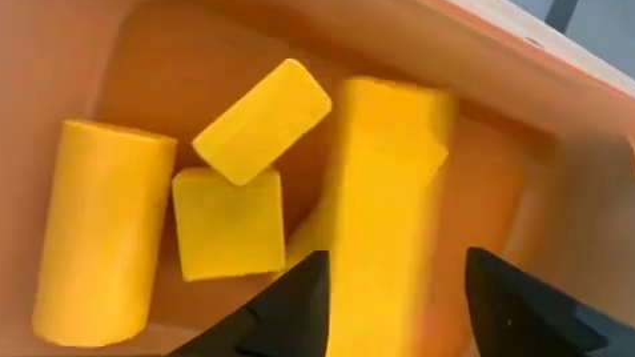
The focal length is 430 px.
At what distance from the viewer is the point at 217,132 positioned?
11.6 cm

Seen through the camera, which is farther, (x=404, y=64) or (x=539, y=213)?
(x=539, y=213)

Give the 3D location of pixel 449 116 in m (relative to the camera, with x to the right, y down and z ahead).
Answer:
(0.051, -0.024, 0.163)

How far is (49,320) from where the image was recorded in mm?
124

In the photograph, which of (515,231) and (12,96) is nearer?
(12,96)

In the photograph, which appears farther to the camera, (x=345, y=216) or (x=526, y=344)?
(x=345, y=216)

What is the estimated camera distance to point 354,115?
0.443 ft

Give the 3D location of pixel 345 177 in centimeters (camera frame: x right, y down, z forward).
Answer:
(0.9, 0.0, 13.5)

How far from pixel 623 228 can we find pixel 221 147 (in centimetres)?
13.7

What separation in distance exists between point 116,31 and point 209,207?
0.067m

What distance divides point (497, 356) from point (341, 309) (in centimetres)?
6.1

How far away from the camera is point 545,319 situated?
64 mm

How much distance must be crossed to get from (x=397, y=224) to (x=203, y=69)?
8.4 cm

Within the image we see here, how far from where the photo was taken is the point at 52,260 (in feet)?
0.415

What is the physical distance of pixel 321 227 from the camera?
0.471ft

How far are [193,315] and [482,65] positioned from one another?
0.133 m

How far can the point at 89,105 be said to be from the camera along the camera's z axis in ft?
0.484

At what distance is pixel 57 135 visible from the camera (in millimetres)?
148

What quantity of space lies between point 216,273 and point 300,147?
5.5 centimetres

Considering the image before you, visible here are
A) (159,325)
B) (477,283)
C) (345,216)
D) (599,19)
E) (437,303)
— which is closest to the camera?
(477,283)

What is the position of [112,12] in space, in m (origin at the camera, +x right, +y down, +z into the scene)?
(-0.065, -0.053, 0.146)

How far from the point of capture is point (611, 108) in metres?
0.136

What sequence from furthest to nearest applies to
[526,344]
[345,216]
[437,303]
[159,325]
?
1. [437,303]
2. [159,325]
3. [345,216]
4. [526,344]
